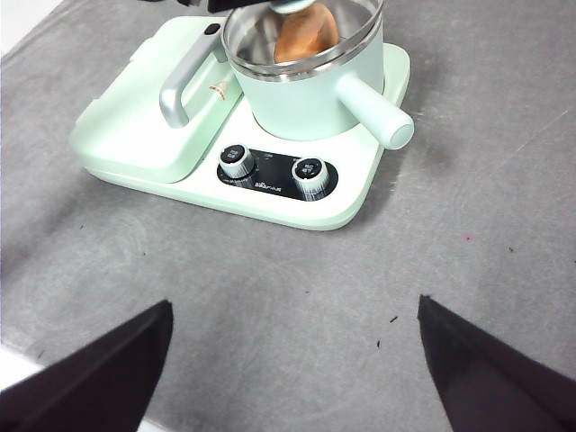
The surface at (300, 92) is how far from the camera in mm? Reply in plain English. The camera is 370mm from the surface at (300, 92).
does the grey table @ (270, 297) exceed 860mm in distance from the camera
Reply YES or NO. NO
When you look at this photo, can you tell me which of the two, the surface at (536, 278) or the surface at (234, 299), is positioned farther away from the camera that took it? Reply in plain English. The surface at (234, 299), I'd say.
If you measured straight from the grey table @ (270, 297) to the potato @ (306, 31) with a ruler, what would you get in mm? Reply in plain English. About 258mm, straight-line.
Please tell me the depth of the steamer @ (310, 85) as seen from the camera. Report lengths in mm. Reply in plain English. Somewhere near 365mm.
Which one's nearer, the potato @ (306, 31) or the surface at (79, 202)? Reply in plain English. The potato @ (306, 31).
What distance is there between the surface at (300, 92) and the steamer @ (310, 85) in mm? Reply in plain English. Approximately 12mm.
